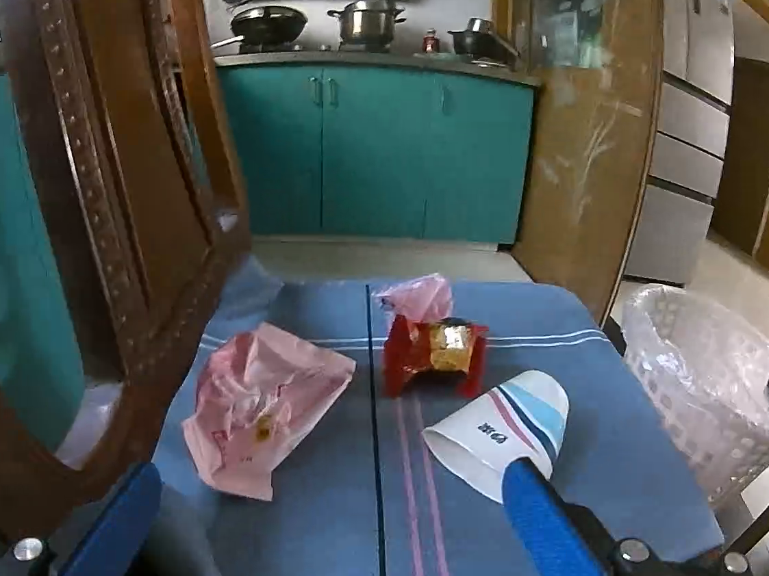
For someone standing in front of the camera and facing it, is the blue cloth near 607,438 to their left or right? Left.
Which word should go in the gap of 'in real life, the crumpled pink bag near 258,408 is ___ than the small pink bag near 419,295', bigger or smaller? Bigger.
